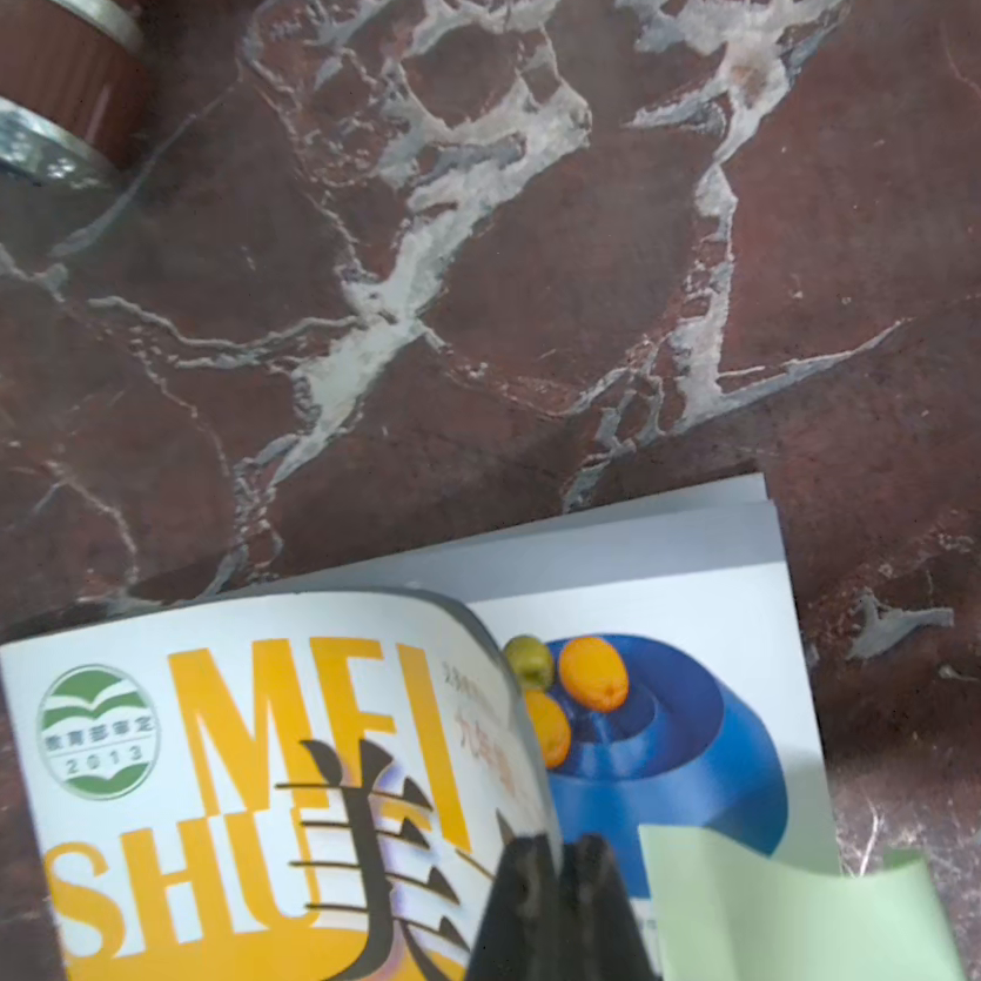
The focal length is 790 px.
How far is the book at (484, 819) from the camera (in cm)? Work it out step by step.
Real size ≈ 17.5 cm
Opposite edges: (53, 919), (819, 743)
Size in pixels = sqrt((819 - 53)^2 + (919 - 743)^2) = 786 px
Distance = focal length * real size / size in pixels = 790 * 17.5 / 786 = 17.6 cm
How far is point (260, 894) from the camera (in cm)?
17.0
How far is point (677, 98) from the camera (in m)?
0.186
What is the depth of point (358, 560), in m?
0.188
